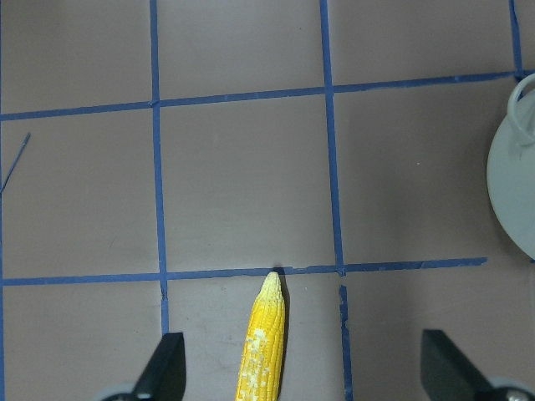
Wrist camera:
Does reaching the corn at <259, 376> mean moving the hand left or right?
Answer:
Left
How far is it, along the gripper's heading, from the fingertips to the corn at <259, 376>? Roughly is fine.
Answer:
0.29 meters
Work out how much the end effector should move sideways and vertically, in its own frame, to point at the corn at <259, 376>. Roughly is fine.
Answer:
Left: 0.03 meters and down: 0.19 meters
